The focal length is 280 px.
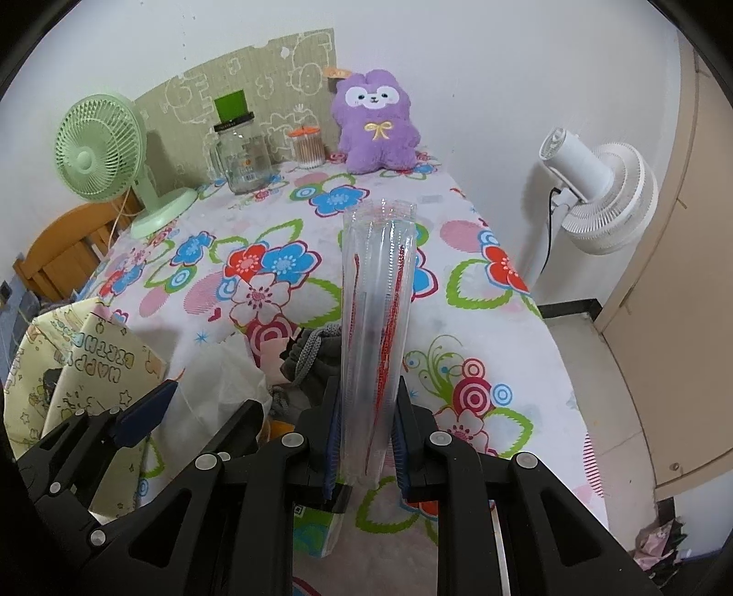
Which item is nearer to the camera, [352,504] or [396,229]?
[396,229]

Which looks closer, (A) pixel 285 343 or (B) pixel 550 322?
(A) pixel 285 343

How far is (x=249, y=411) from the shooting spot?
0.118 metres

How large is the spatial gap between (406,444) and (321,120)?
58.7 centimetres

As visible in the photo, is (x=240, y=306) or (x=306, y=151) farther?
(x=306, y=151)

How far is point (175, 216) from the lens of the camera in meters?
0.432

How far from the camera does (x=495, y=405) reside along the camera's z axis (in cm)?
16.8

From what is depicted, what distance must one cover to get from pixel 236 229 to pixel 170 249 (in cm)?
12.2

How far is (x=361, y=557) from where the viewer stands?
0.381ft

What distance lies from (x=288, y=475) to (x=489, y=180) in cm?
71.0

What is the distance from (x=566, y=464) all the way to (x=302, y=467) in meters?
0.173

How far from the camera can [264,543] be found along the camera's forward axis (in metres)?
0.041

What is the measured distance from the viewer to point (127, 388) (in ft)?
0.509

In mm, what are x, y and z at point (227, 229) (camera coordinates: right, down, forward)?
(-195, -121, 357)

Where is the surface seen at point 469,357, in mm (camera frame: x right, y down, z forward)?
(77, 31, 195)

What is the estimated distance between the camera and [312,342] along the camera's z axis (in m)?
0.158

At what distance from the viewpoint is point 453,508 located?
0.051m

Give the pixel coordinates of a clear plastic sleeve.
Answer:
(378, 298)
